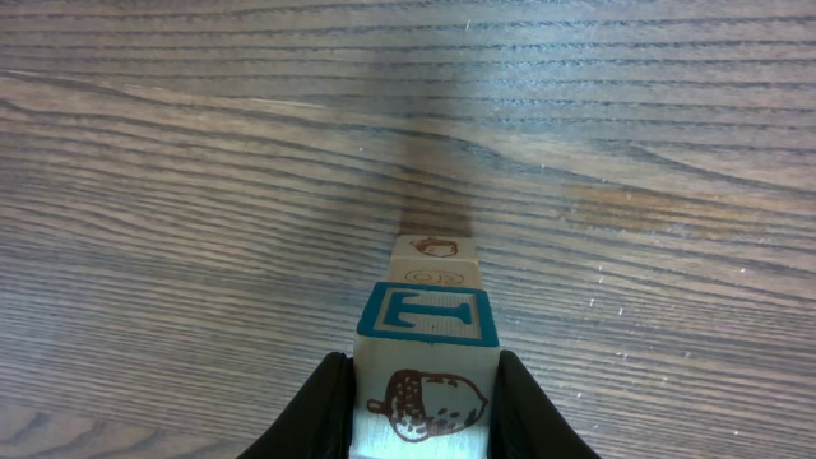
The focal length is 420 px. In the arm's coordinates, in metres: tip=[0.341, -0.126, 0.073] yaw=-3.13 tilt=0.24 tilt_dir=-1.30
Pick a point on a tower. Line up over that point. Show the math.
Tower: at (434, 265)
Going straight down, the gripper lands at: (405, 377)
Error right in the picture: about 0.006 m
Error up in the picture: about 0.012 m
Picture right, in the arm's axes = (cos(yaw), sin(yaw)) = (cos(-3.13), sin(-3.13)) = (-1.000, -0.012)
Picture up, in the arm's axes = (-sin(yaw), cos(yaw)) = (0.012, -1.000)
Move = error right * picture right + error up * picture up = 0.006 * (-1.000, -0.012) + 0.012 * (0.012, -1.000) = (-0.006, -0.012) m
New position = tip + move = (0.341, -0.126) + (-0.006, -0.012) = (0.335, -0.138) m
Length of the move = sqrt((-0.006)^2 + (-0.012)^2) = 0.013 m
Lined up before moving (within 0.02 m)? 0.013 < 0.02, so yes
